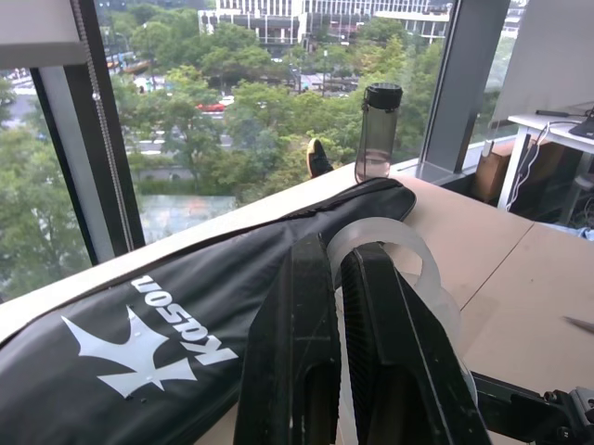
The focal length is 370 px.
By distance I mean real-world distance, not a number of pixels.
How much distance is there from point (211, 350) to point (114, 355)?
3.04 inches

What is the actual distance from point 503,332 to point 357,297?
406 mm

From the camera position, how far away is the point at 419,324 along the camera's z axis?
0.066 metres

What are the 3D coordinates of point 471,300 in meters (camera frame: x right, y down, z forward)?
(0.209, 0.091, 0.441)

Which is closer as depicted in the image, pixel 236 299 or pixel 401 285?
pixel 401 285

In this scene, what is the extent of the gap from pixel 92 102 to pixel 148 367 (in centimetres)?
45.9

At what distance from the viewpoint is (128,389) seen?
278 millimetres

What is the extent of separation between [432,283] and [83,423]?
27.1 cm

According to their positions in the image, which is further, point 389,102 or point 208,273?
point 389,102

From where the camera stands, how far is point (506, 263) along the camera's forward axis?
1.670 feet

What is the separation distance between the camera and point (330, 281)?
74 millimetres

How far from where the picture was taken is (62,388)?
0.275 meters

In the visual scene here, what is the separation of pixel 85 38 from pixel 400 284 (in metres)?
0.559

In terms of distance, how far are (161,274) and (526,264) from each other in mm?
477

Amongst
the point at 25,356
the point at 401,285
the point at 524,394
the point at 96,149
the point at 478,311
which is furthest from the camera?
the point at 96,149

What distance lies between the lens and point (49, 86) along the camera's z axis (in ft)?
1.938

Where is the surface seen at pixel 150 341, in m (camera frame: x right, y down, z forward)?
(-0.124, 0.098, 0.310)

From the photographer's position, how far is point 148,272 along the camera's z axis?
1.233 feet

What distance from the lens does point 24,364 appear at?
11.40 inches

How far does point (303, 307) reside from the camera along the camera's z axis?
0.220ft

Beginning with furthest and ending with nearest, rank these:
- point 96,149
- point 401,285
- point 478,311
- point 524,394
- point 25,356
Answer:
point 96,149 → point 478,311 → point 25,356 → point 524,394 → point 401,285

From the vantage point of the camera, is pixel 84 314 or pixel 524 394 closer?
pixel 524 394

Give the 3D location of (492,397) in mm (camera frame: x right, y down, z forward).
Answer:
(114, 101, 214)
